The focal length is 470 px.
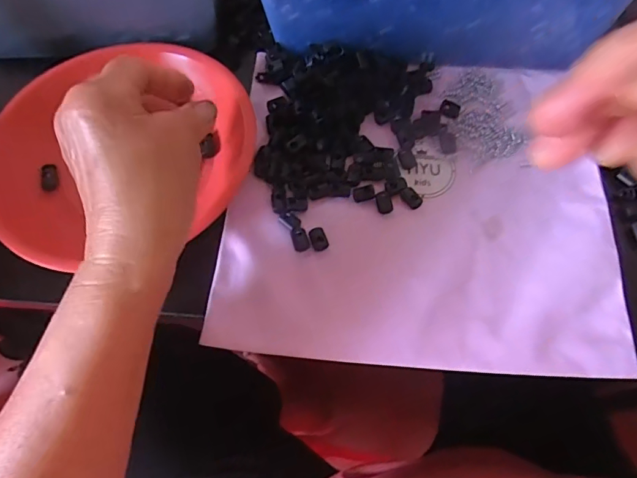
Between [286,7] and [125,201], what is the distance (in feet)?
0.693

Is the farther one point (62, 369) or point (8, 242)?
point (8, 242)

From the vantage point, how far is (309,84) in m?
0.361

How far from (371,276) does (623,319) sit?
6.10 inches

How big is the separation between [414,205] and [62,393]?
23.6 centimetres

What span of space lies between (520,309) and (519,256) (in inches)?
1.42

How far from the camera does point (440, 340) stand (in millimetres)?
290

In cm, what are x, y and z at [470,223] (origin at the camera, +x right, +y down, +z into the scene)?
(10.5, -1.0, 32.7)

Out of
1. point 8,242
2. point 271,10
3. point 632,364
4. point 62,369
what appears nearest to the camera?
point 62,369

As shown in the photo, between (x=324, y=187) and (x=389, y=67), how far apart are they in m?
0.120

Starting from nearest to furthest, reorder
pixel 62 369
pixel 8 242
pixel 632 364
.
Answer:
1. pixel 62 369
2. pixel 632 364
3. pixel 8 242

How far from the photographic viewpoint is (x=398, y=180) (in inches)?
13.28

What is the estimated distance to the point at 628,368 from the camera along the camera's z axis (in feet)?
0.914

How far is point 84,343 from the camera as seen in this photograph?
0.702 ft

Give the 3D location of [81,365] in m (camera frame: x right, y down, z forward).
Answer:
(-0.107, 0.057, 0.213)

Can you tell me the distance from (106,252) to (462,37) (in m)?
0.294

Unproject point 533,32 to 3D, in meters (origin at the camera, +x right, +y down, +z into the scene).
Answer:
(0.158, -0.152, 0.347)

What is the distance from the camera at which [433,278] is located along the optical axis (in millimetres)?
312

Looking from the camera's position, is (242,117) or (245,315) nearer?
(245,315)

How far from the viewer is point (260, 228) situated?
32.7 cm

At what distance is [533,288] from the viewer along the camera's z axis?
0.304 meters

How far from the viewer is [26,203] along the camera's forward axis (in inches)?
13.02
